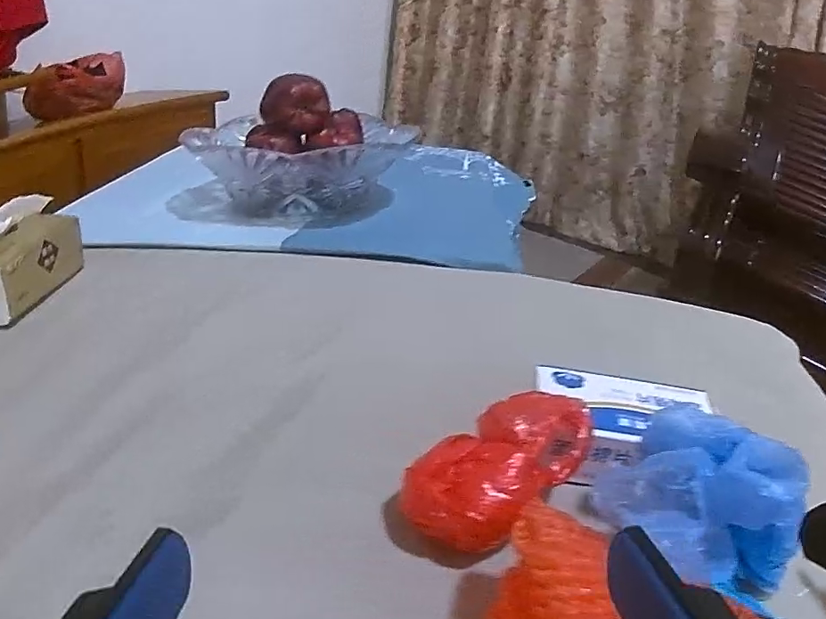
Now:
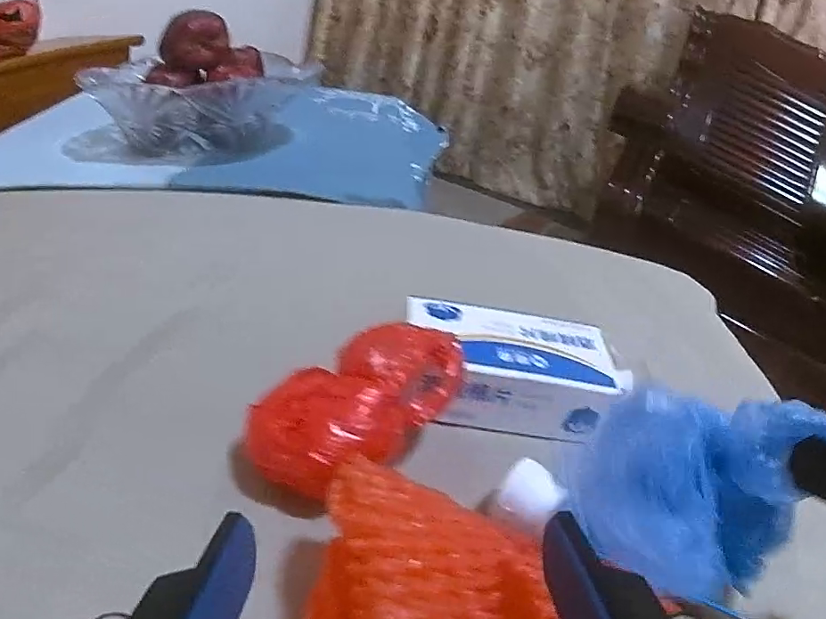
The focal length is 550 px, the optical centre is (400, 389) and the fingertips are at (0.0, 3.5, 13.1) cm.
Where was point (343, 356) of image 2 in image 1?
[483, 423]
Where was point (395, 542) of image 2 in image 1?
[569, 573]
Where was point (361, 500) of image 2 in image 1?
[541, 538]
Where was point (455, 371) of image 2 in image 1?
[586, 435]
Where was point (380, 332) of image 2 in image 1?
[518, 400]
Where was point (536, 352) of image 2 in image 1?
[652, 417]
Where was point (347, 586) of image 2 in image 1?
[530, 607]
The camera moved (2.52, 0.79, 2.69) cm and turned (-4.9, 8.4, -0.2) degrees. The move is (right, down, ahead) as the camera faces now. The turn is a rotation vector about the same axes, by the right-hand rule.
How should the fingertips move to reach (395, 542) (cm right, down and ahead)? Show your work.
Match in image 1: (569, 573)
Lens distortion: too large to triangulate
Depth by eye ~ 12.8 cm
Right of the camera = (x - centre x) * depth / focal length = (395 - 400) * 12.8 / 550 = -0.1 cm
Down from the camera = (y - centre y) * depth / focal length = (542 - 389) * 12.8 / 550 = 3.6 cm
Offset = (right, down, depth) - fingertips = (-0.1, 3.6, 12.8) - (0.0, 3.5, 13.1) = (-0.1, 0.1, -0.3) cm
Is that point where the fingertips would close? yes
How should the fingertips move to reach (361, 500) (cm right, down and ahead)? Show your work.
Match in image 1: (541, 538)
Lens distortion: too large to triangulate
Depth by eye ~ 13.7 cm
Right of the camera = (x - centre x) * depth / focal length = (361 - 400) * 13.7 / 550 = -1.0 cm
Down from the camera = (y - centre y) * depth / focal length = (500 - 389) * 13.7 / 550 = 2.8 cm
Offset = (right, down, depth) - fingertips = (-1.0, 2.8, 13.7) - (0.0, 3.5, 13.1) = (-1.0, -0.7, 0.6) cm
Is that point where the fingertips would close? maybe
